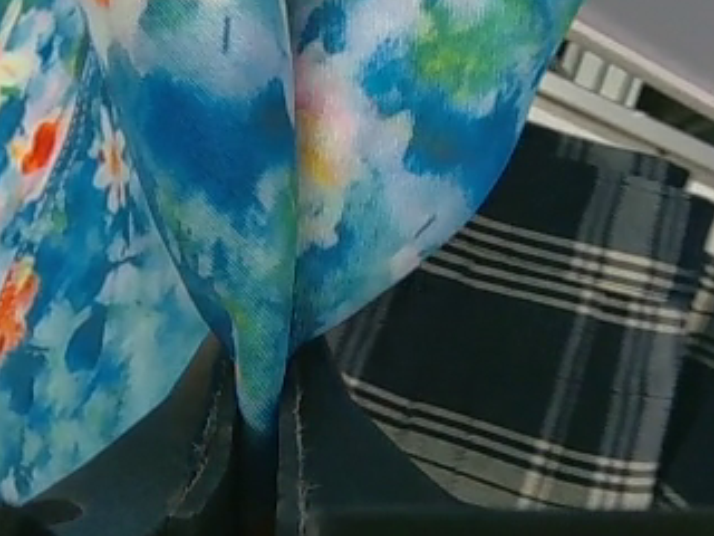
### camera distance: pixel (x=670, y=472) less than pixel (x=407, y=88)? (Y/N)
N

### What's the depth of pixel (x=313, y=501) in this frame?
3.1 inches

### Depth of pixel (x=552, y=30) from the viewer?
4.4 inches

